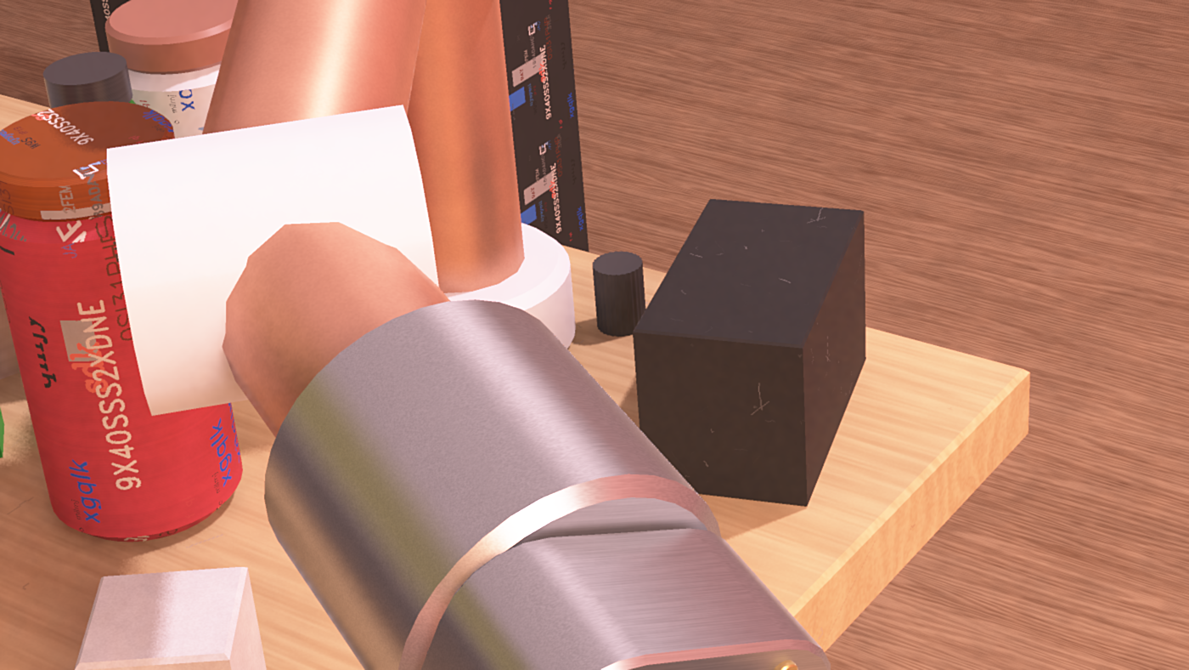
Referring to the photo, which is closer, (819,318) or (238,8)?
(238,8)

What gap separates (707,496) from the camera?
74.6 centimetres

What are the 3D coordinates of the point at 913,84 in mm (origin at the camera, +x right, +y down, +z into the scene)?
(434, -340, 3034)

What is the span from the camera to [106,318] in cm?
69.8

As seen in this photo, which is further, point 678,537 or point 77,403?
point 77,403

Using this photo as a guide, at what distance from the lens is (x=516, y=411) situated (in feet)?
1.355

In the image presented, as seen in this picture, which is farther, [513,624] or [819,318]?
[819,318]

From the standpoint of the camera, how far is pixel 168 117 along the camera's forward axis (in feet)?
2.773

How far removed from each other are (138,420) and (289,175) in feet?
0.841

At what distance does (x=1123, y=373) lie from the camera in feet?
7.727

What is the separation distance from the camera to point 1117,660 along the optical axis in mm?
1948

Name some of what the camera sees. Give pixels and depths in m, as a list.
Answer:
- jar (89,337): 0.701 m

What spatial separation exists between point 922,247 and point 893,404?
1867 mm

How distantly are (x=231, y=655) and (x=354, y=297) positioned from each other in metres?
0.197

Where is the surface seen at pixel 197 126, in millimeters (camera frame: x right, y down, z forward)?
(-151, -79, 848)

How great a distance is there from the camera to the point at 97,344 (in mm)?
702

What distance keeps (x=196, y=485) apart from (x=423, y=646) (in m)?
0.358

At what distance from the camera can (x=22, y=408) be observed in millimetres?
828
